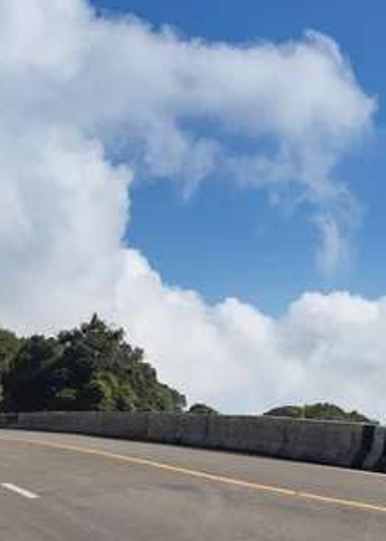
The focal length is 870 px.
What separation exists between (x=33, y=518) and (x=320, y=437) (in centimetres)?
952

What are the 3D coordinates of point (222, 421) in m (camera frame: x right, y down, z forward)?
(0.79, 4.00, 22.86)

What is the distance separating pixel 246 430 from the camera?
70.6ft

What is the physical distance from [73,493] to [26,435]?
67.8ft

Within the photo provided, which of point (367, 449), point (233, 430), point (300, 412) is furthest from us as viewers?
point (300, 412)

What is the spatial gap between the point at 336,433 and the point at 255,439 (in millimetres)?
3646

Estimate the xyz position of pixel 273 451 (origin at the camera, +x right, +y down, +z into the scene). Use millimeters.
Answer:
(1838, 4175, 19804)

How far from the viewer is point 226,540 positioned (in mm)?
8077

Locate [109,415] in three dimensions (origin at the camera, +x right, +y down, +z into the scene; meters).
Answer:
(-3.12, 5.45, 32.35)

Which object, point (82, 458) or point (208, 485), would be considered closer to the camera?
point (208, 485)

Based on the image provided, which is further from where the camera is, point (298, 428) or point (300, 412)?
point (300, 412)

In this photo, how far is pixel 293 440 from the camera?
63.0ft

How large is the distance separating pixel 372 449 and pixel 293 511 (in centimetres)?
693

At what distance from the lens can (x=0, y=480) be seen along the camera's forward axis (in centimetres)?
1415

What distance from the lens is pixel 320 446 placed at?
1812 cm

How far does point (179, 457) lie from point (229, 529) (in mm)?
9799

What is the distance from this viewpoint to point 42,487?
42.1 feet

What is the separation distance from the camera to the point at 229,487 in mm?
12291

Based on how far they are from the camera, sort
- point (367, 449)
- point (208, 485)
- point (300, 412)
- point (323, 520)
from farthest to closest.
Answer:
point (300, 412), point (367, 449), point (208, 485), point (323, 520)

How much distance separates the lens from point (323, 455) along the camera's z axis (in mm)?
17823

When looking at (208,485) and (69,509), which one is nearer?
(69,509)

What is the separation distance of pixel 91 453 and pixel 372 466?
267 inches

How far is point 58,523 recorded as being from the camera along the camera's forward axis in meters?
9.37
